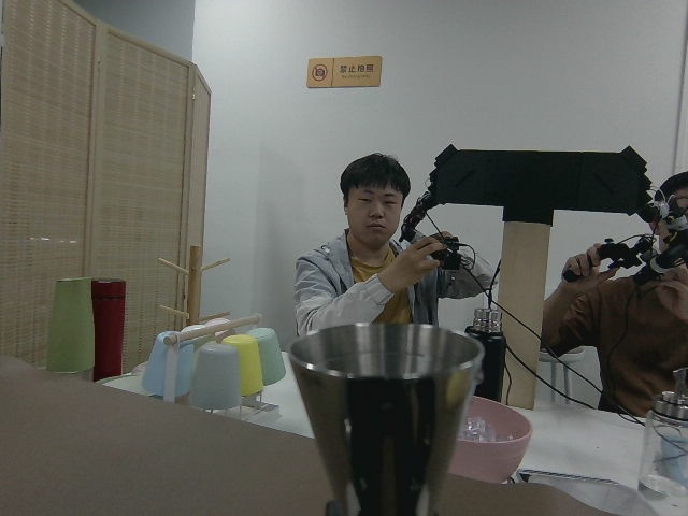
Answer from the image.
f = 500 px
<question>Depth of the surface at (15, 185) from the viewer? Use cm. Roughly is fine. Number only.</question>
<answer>129</answer>
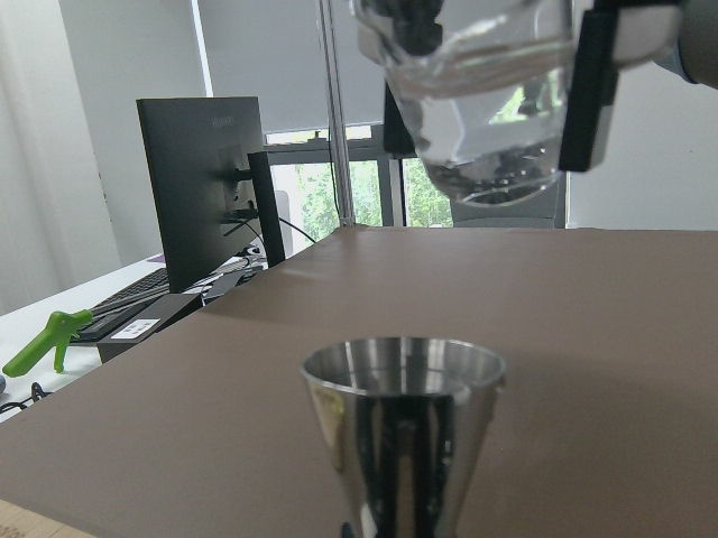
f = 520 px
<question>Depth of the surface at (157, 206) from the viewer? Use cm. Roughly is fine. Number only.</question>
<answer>84</answer>
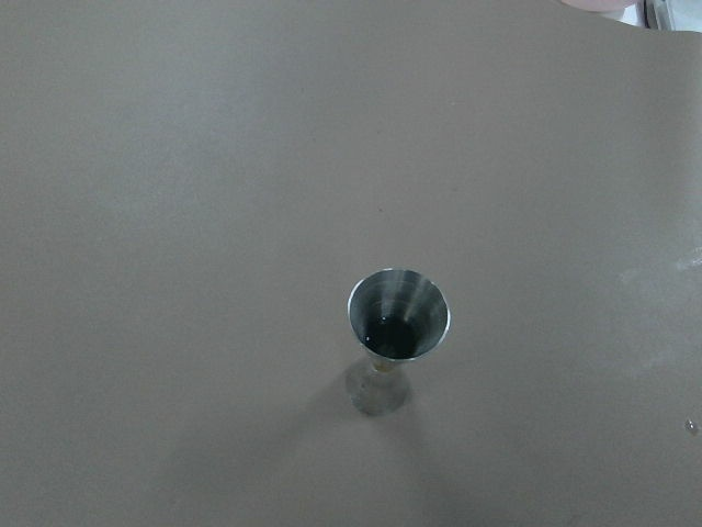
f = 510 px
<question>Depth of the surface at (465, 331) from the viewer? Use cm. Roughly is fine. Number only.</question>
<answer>35</answer>
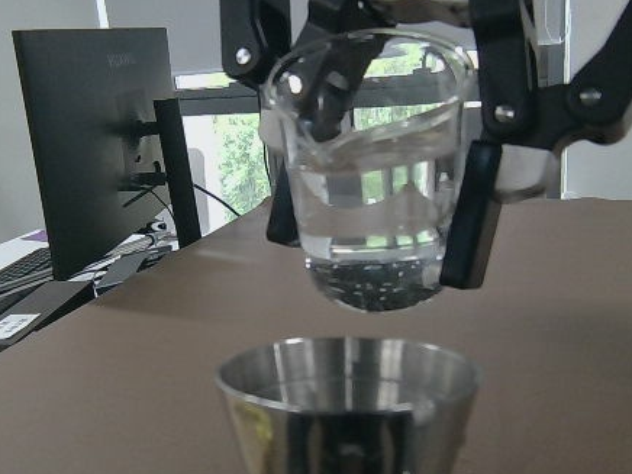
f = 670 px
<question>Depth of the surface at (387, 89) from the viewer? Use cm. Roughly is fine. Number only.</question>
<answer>17</answer>
